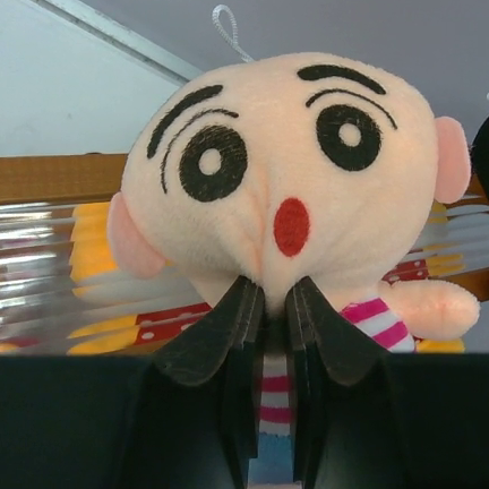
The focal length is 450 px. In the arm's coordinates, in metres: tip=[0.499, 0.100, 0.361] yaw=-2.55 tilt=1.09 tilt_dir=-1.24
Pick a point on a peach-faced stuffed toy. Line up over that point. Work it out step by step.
Peach-faced stuffed toy: pixel (279, 164)
Where the gripper would land: (267, 275)
Offset right in the image ≈ -0.011 m (measured parallel to the ground, though from here the point appears right of the landing spot)
Offset up in the image ≈ 0.029 m
Image right, in the arm's axes = (cos(yaw), sin(yaw)) = (cos(-2.55), sin(-2.55)) = (-0.830, -0.558)
Image up, in the arm's axes = (-sin(yaw), cos(yaw)) = (0.558, -0.830)
Move = offset right * image right + offset up * image up = -0.011 * (-0.830, -0.558) + 0.029 * (0.558, -0.830) = (0.025, -0.018) m
New position = tip + move = (0.499, 0.100) + (0.025, -0.018) = (0.524, 0.082) m
Distance to move = sqrt(0.025^2 + (-0.018)^2) = 0.031 m
Lined up before moving (within 0.02 m)? 0.031 >= 0.02, so no
